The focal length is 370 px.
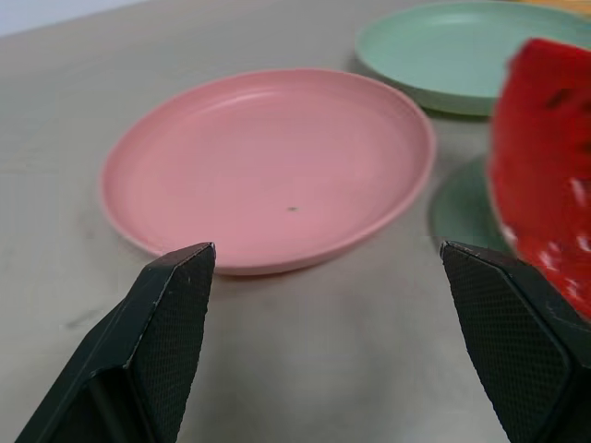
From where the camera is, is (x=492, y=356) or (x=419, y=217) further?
(x=419, y=217)

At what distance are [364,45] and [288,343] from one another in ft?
0.868

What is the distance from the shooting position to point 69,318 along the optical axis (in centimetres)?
16.9

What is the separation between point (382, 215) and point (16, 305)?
18.9 centimetres

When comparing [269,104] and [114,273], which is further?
[269,104]

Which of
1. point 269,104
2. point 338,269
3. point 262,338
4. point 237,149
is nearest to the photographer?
point 262,338

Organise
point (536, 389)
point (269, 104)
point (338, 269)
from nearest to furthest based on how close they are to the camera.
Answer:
point (536, 389)
point (338, 269)
point (269, 104)

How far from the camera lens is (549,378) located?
2.40 inches

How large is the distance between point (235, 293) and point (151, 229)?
6.2 centimetres

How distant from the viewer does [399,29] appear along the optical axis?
0.341m

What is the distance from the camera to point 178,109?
0.866 ft

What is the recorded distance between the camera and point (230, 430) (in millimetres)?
128

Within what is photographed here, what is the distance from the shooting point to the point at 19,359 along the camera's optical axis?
158 millimetres

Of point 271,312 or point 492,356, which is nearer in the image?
point 492,356

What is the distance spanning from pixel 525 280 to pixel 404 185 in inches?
5.05

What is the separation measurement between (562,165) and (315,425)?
0.430 feet

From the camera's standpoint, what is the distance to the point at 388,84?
0.259 metres

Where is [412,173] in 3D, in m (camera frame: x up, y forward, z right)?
(0.027, 0.199, 0.064)

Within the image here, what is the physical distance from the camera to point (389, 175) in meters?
0.209

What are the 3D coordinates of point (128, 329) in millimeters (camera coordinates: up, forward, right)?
(-19, 63, -29)

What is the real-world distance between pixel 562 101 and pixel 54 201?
273 mm

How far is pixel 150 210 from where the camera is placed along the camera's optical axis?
0.677ft

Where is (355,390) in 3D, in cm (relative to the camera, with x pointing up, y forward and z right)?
(-6.3, 13.5, 2.2)
